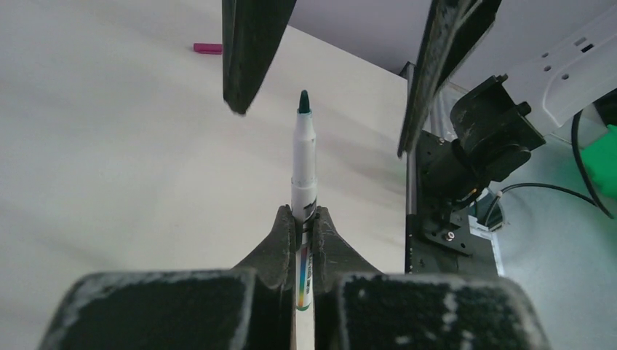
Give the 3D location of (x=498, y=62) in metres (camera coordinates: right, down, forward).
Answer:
(0.365, -0.220, 0.599)

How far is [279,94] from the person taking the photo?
1.438ft

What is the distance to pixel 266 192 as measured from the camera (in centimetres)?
33.5

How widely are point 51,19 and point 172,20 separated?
142 mm

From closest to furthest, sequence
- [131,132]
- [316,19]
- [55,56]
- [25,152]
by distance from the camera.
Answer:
[25,152] → [131,132] → [55,56] → [316,19]

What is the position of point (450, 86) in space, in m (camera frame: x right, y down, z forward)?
(0.285, -0.181, 0.630)

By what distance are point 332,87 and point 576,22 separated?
0.435 meters

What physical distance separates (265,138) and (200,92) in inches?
3.99

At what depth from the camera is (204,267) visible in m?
0.267

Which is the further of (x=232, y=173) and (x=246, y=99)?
(x=232, y=173)

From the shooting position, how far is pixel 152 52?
40.1cm

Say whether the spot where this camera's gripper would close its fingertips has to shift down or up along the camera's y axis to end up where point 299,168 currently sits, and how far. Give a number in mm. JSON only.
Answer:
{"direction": "up", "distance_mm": 20}

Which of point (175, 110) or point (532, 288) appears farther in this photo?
point (532, 288)

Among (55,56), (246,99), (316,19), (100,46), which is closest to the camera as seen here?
(246,99)

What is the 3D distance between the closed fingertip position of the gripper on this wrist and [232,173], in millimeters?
202

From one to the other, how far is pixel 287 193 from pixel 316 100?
177 millimetres

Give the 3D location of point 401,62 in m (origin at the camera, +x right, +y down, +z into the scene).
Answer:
(0.185, -0.231, 0.634)

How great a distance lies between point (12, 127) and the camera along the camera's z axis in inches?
11.12

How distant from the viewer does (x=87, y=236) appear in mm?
250

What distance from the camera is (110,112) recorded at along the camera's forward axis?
1.072 ft

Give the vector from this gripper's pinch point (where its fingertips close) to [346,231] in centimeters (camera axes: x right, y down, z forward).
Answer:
(4.1, 4.2, 19.0)

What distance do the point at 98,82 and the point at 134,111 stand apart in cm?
5.7

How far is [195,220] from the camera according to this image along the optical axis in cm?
28.9

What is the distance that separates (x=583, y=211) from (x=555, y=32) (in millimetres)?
314

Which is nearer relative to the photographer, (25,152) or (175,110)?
(25,152)

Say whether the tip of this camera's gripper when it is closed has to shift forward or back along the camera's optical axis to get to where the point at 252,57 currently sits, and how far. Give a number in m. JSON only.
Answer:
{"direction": "back", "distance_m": 0.034}

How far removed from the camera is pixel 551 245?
44.4 cm
